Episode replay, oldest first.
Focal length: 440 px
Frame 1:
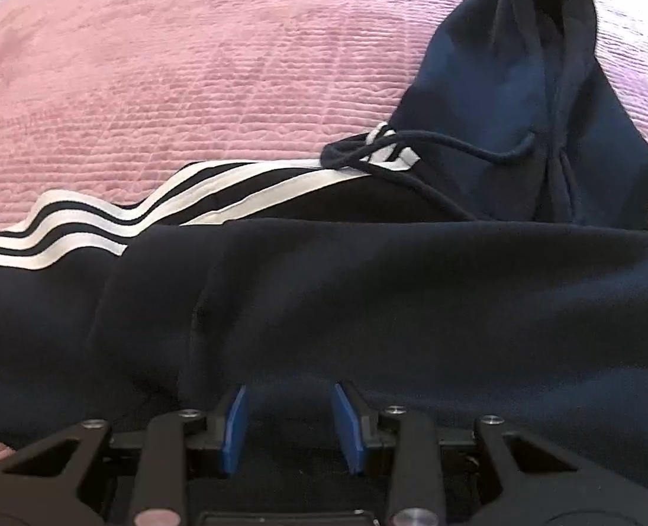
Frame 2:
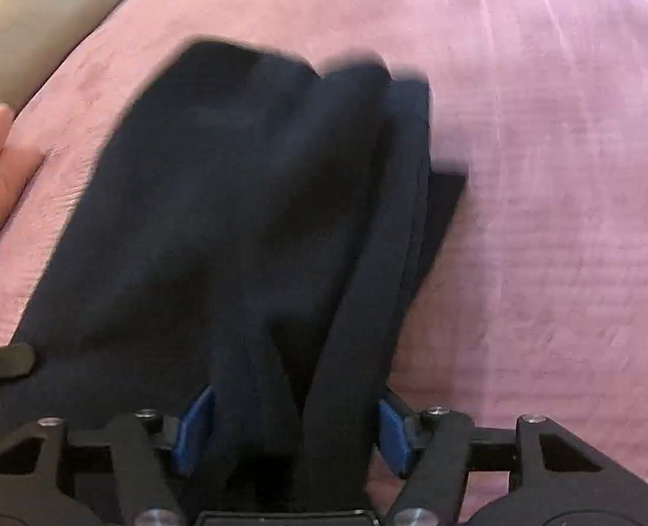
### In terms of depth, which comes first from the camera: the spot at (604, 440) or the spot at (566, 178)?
Pretty sure it's the spot at (604, 440).

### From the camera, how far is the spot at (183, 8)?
I'd say 82.2 centimeters.

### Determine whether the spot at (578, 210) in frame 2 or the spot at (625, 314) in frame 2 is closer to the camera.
Going with the spot at (625, 314) in frame 2.

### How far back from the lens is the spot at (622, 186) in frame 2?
21.5 centimeters from the camera.

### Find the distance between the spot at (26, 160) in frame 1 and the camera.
About 33.1 centimeters.

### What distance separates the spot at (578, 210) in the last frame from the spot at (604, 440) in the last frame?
It's about 12.7 centimeters.

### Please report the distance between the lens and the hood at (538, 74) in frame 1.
Around 28.0 centimeters.

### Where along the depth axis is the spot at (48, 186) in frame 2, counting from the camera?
The camera is 57.9 centimeters from the spot at (48, 186) in frame 2.

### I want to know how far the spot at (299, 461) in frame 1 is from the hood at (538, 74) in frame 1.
approx 30.1 centimeters

